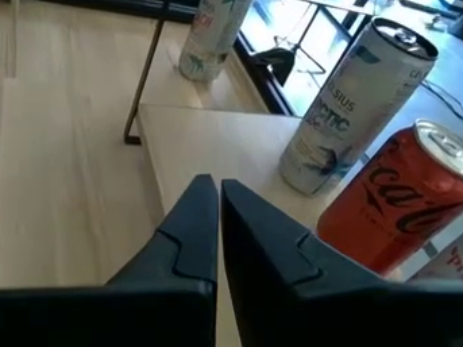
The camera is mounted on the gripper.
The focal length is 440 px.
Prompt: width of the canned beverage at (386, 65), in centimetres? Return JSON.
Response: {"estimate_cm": 5.3}

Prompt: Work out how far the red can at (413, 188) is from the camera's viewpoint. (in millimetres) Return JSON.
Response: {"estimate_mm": 277}

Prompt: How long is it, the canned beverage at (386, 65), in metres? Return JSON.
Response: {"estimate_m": 0.158}

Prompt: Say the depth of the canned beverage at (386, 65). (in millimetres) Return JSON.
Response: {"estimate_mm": 307}

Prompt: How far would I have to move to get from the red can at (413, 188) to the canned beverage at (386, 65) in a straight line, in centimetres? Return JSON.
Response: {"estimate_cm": 8.7}

